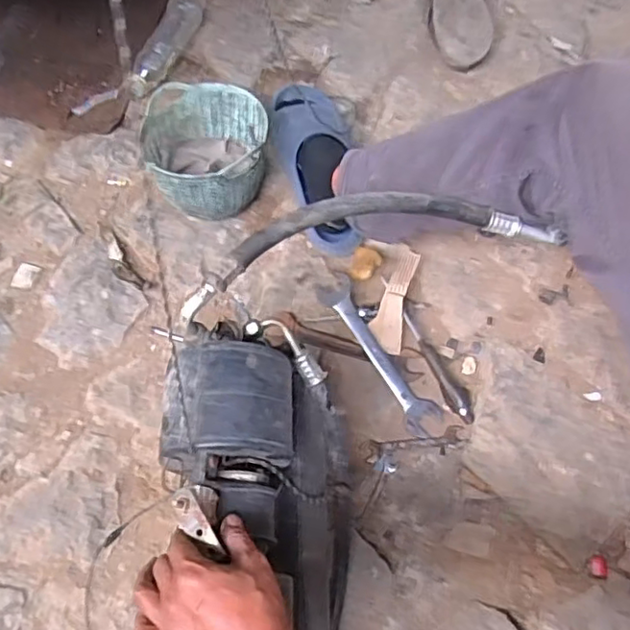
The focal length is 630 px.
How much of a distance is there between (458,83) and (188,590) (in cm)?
92.7

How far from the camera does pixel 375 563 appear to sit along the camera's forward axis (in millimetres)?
781

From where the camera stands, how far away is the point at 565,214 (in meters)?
0.582

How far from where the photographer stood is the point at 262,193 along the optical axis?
1.004m

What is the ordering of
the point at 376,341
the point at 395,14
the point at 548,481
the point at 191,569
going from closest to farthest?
the point at 191,569
the point at 548,481
the point at 376,341
the point at 395,14

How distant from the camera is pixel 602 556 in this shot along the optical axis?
2.544ft

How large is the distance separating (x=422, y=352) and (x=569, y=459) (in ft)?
0.774

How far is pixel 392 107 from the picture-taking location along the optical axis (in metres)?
1.054

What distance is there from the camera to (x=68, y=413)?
0.875m

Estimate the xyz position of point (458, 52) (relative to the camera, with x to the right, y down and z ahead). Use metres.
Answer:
(0.242, -0.442, 1.054)

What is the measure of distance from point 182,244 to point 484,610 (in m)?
0.654

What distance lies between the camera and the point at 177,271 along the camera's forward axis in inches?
37.30

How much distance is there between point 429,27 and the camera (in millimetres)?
1088

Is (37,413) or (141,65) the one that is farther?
(141,65)

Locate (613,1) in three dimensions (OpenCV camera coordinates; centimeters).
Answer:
(54.6, -57.4, 114.5)

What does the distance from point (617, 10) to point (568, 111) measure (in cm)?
77.8

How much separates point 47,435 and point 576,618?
0.716 meters

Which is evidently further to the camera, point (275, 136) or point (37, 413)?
point (275, 136)

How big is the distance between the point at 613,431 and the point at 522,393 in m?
0.128

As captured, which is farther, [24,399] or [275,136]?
[275,136]

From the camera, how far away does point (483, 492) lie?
0.817 m

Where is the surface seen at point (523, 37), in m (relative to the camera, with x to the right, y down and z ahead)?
(0.368, -0.488, 1.103)

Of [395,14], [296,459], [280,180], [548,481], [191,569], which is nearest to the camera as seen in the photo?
[191,569]
